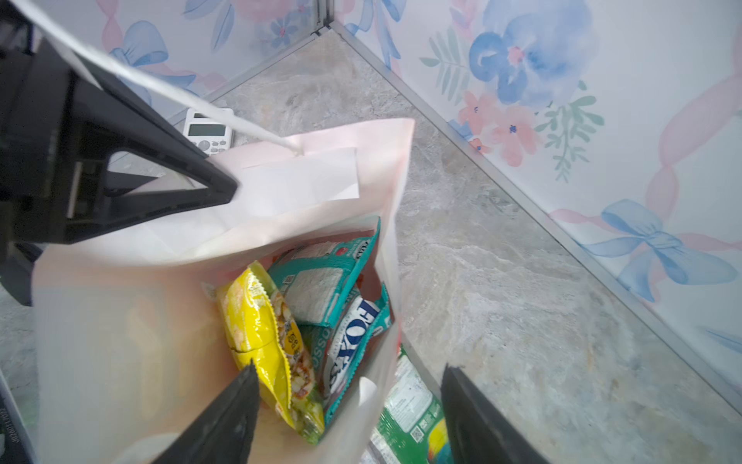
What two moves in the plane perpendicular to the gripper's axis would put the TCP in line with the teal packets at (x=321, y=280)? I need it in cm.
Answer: left 2.7 cm, down 6.8 cm
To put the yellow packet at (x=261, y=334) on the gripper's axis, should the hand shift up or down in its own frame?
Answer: down
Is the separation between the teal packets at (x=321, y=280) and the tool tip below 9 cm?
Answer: no
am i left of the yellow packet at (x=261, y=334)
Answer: no
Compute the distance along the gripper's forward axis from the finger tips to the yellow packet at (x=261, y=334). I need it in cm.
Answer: about 7.0 cm
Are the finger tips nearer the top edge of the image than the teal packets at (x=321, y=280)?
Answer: no
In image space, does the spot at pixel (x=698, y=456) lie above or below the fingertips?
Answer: below
